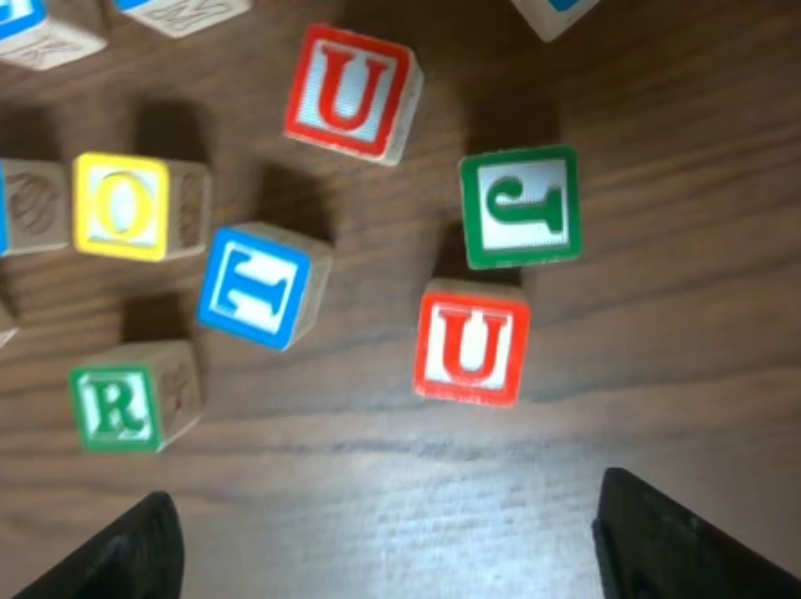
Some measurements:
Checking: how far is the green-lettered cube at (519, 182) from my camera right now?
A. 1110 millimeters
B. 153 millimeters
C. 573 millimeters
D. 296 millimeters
B
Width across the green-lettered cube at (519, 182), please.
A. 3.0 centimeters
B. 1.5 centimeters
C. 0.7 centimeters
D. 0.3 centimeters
A
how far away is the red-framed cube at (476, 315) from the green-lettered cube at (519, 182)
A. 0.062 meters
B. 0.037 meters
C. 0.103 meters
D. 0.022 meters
B
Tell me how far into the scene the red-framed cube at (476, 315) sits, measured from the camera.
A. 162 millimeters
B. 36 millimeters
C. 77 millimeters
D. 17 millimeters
A
